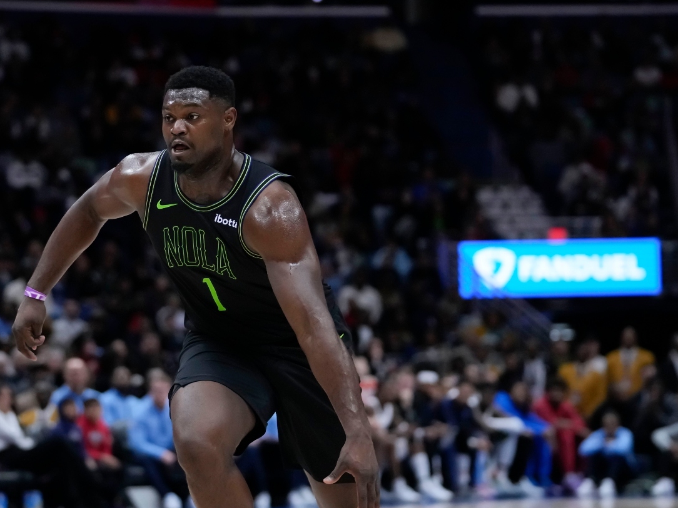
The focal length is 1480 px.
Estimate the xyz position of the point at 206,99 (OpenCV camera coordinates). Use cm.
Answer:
(-48, -56, 535)

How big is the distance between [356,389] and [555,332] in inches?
766

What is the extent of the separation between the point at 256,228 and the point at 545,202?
22.3 m

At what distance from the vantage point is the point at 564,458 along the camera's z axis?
19.0 meters

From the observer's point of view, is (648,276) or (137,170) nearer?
(137,170)

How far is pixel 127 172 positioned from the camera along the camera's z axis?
5.69m

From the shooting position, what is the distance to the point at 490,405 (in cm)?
1851

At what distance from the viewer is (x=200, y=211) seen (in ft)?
17.8

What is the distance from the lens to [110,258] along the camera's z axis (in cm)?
2158

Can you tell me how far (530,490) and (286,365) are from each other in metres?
13.0

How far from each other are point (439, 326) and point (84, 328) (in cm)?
624

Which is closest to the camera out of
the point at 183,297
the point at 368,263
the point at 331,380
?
the point at 331,380

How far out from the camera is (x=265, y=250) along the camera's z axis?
522 cm

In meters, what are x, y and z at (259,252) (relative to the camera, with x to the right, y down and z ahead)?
(-0.28, 0.00, 5.27)

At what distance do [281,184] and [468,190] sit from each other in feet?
67.8

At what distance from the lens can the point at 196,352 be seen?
18.6 ft

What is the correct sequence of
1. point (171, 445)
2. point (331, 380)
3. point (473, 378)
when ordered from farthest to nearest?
point (473, 378)
point (171, 445)
point (331, 380)

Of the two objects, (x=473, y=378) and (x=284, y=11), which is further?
(x=284, y=11)

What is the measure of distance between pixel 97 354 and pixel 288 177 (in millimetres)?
12495

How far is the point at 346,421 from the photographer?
488 cm

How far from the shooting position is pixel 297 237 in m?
5.21

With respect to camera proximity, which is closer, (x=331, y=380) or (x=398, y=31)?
(x=331, y=380)

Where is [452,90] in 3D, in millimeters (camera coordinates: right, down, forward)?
(2232, -3231, 29395)
